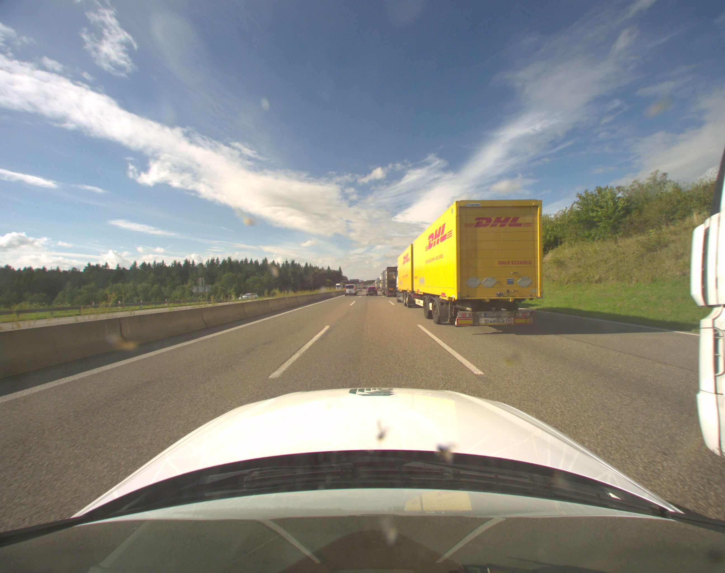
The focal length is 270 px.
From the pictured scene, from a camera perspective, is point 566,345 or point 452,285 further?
point 452,285

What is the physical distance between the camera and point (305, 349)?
665cm

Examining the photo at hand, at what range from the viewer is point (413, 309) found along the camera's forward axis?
57.6 ft

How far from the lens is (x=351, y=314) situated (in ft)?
49.1

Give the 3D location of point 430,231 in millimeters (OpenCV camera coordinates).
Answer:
(2628, -2185, 11254)

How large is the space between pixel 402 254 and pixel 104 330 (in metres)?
18.0

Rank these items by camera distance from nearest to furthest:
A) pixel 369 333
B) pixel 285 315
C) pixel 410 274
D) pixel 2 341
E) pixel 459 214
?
pixel 2 341 < pixel 459 214 < pixel 369 333 < pixel 285 315 < pixel 410 274

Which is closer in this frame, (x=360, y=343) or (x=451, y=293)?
(x=360, y=343)

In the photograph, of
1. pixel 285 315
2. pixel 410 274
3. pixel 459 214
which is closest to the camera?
pixel 459 214

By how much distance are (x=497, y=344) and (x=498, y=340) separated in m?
0.77

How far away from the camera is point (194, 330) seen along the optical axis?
9.76m

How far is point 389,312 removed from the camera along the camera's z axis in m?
15.8

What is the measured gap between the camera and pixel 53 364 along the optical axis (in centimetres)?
549

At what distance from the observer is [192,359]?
19.1ft

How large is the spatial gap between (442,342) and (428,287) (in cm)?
466

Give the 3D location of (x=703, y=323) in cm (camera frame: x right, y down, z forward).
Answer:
(274, 31, 221)

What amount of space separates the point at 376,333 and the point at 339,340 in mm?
1444

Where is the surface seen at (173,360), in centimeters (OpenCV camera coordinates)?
(-413, 158, 576)

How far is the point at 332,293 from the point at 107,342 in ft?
132

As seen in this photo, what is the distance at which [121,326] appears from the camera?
24.0 ft

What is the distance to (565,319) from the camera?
11.6 meters

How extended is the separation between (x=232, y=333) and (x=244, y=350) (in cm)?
287

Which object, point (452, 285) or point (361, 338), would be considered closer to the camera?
point (361, 338)
